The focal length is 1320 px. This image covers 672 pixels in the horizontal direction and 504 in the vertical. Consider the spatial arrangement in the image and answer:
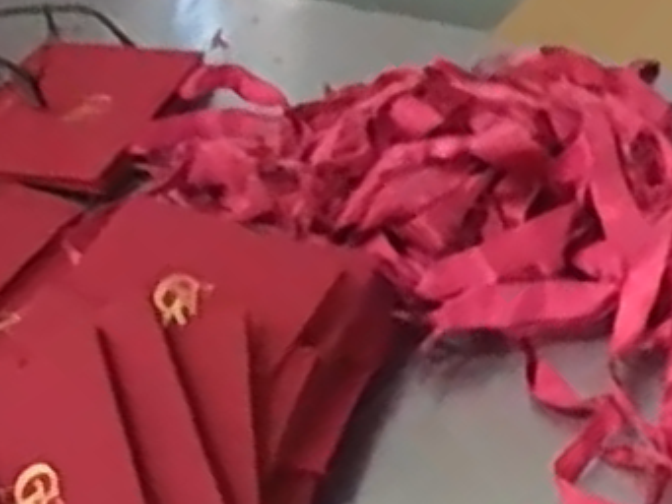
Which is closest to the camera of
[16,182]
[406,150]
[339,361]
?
[339,361]

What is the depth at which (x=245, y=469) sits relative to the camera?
1.853 feet

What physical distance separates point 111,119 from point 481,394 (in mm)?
328

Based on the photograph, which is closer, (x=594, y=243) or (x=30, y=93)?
(x=594, y=243)

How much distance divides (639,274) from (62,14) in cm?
47.3

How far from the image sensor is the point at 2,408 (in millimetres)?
626

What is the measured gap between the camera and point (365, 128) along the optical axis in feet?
2.523

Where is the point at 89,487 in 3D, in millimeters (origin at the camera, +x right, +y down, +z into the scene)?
(-107, 103, 588)

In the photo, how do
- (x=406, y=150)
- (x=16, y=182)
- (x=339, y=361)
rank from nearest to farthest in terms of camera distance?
(x=339, y=361), (x=406, y=150), (x=16, y=182)

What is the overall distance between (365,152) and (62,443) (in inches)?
10.46

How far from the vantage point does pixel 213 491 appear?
0.564 meters

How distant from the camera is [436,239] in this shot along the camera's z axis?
0.669 m

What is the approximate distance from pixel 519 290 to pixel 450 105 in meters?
0.131

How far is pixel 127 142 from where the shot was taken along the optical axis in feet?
2.750

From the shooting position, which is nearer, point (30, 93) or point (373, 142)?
point (373, 142)

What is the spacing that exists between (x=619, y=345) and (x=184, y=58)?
0.376 m

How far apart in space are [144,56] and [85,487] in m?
0.384

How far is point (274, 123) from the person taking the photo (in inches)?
32.48

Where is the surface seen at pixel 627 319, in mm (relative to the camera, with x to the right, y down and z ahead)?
(141, 33, 633)

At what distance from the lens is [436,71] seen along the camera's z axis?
0.744 meters

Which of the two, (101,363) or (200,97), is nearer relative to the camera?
(101,363)

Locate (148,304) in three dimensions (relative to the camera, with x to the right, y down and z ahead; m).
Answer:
(-0.089, 0.025, 0.643)

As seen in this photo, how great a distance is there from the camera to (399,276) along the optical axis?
679 millimetres
